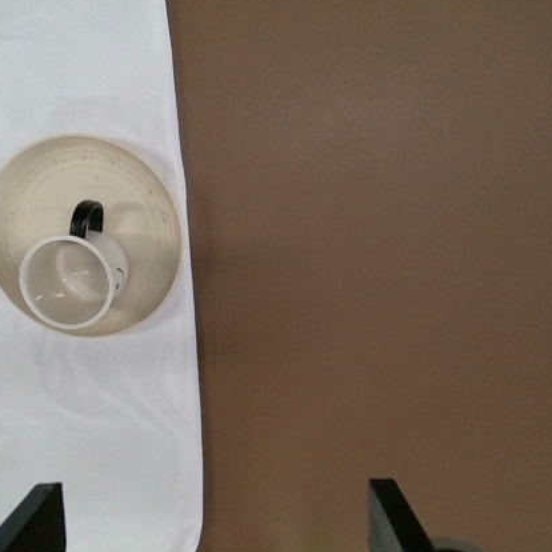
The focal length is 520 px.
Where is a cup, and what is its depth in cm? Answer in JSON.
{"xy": [75, 274], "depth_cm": 60.3}
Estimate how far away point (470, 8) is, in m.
0.53
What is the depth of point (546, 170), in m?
0.57
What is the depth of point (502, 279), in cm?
60.0
